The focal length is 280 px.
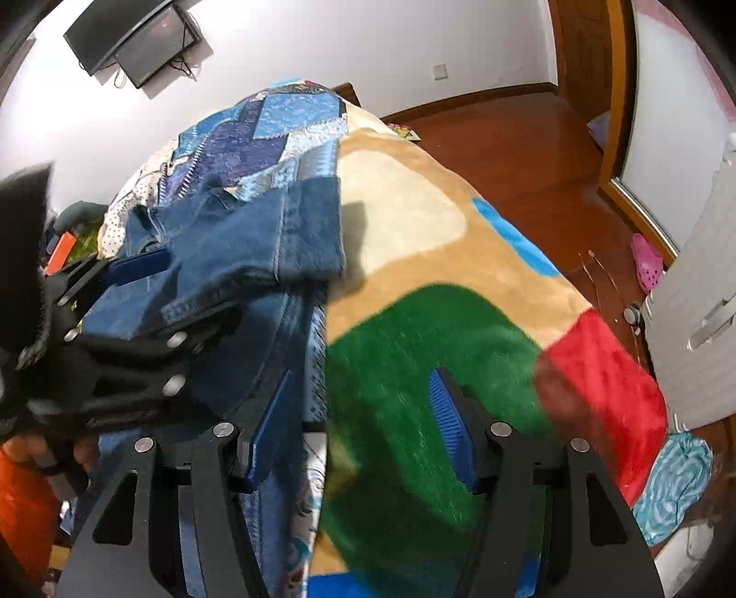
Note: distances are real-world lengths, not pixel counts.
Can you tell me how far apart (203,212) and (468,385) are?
1.143 feet

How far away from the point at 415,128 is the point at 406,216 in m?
1.464

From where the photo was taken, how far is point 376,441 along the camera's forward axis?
139mm

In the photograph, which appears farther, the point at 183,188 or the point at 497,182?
the point at 497,182

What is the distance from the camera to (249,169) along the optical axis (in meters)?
0.455

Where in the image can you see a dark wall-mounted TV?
[109, 31]

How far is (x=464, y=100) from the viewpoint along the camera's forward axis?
4.266 ft

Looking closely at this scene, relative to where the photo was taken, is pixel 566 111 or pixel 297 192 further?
pixel 566 111

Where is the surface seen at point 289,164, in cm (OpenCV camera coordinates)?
(-9.5, -19.1, 34.5)

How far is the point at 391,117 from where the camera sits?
1.370 meters

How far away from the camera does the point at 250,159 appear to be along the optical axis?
1.564 ft

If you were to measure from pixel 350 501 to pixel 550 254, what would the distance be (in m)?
0.908

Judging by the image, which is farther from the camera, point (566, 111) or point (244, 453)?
point (566, 111)

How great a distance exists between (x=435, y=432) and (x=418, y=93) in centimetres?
173.1

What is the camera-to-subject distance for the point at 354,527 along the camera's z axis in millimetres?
114

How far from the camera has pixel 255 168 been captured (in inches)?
17.85

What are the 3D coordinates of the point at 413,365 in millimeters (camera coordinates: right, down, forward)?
(31, 34, 154)

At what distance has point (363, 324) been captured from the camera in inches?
7.00
